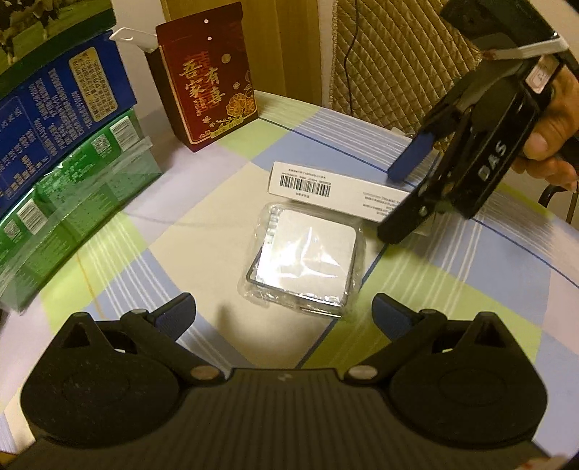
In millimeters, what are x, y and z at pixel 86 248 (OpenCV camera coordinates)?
(-221, 20, 242)

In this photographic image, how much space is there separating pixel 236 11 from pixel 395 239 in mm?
277

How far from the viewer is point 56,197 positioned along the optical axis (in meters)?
0.19

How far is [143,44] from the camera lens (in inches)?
7.58

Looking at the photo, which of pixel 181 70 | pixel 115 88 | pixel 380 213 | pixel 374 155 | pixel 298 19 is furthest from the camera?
pixel 298 19

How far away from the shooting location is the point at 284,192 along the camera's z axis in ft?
0.63

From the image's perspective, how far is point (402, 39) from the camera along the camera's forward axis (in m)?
0.51

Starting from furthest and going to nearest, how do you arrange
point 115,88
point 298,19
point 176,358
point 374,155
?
point 298,19, point 374,155, point 115,88, point 176,358

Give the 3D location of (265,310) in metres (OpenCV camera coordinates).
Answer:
(-0.014, 0.059, 0.191)

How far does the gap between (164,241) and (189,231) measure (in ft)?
0.09

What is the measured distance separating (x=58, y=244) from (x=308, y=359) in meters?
0.27

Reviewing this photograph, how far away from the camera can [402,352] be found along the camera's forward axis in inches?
2.64

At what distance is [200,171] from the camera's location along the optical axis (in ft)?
0.97

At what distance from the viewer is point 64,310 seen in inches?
7.72

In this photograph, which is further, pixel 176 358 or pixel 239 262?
pixel 239 262

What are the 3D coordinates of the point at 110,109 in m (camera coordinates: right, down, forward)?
(-0.173, -0.120, 0.207)

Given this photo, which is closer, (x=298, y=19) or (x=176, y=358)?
(x=176, y=358)

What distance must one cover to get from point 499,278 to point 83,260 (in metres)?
0.41

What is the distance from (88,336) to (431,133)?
26.3 cm

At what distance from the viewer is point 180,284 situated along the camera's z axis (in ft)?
0.69

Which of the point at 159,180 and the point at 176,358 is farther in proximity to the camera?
the point at 159,180

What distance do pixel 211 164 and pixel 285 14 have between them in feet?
1.83

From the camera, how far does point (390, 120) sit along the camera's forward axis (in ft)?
2.24
